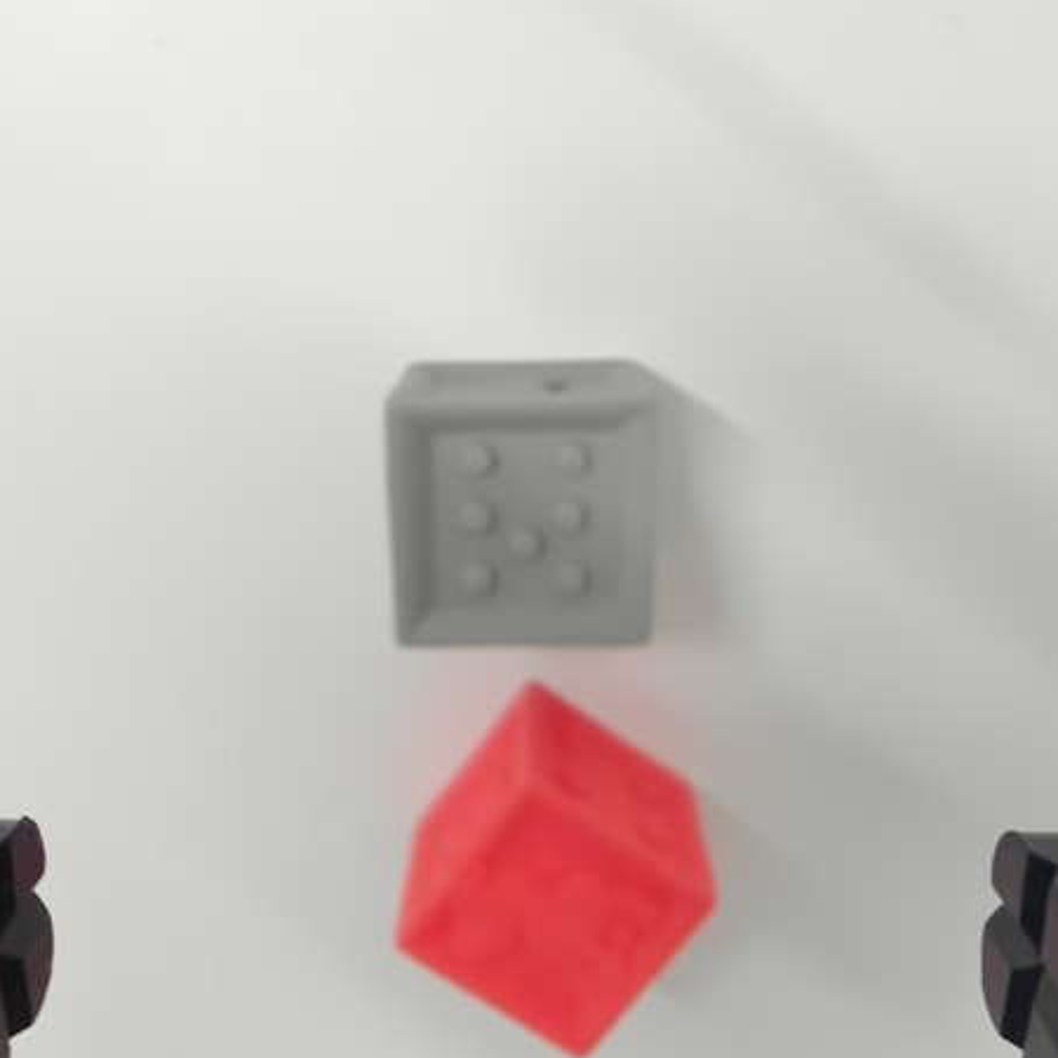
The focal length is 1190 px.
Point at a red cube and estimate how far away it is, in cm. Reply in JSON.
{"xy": [558, 887], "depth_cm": 27.0}
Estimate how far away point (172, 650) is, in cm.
30.8
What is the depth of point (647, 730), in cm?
31.7
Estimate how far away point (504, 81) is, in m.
0.27
